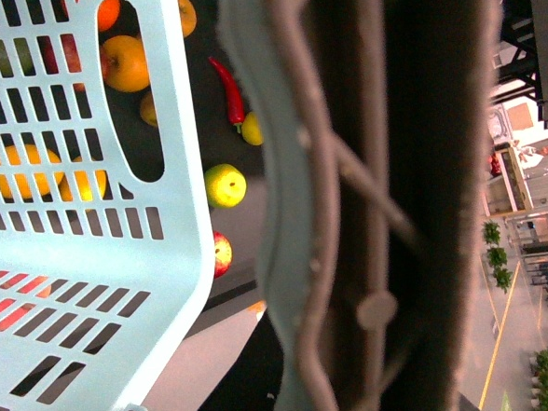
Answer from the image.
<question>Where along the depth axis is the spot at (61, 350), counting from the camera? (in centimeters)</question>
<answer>Maybe 21 centimeters.</answer>
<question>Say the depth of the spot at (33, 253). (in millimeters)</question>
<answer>It's 278 millimeters away.</answer>
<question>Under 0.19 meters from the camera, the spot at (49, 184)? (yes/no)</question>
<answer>no</answer>
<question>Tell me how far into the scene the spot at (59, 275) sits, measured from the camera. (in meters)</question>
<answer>Depth: 0.27 meters.</answer>
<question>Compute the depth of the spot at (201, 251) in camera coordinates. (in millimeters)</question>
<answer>Roughly 241 millimeters.</answer>
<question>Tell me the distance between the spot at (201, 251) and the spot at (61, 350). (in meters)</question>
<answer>Close to 0.10 meters.</answer>
